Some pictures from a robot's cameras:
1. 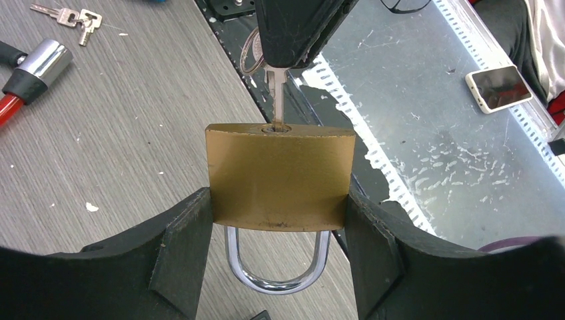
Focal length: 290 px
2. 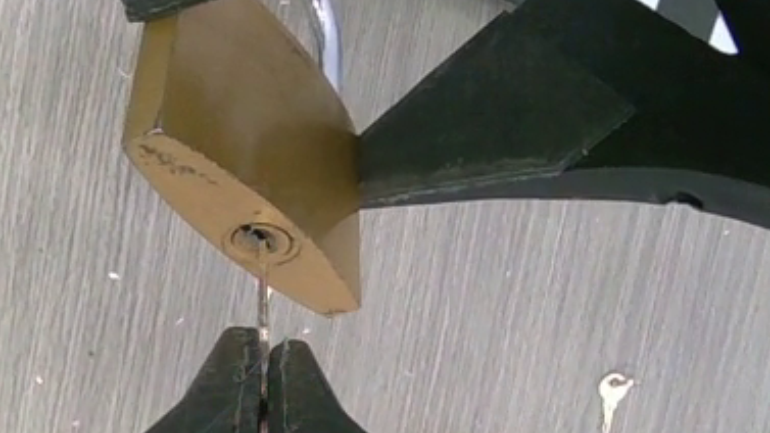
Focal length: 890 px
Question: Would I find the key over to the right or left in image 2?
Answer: right

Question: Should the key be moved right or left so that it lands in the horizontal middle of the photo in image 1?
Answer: right

